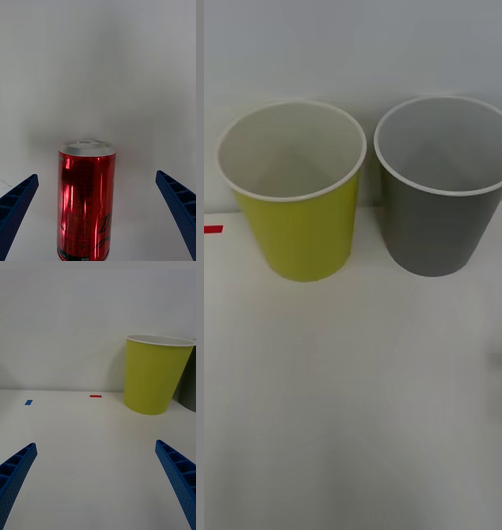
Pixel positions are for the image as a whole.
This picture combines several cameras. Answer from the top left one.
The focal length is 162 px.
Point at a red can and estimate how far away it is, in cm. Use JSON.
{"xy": [86, 203], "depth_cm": 12.8}
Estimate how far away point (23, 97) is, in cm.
17.8
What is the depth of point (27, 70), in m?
0.174
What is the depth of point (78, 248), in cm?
13.2
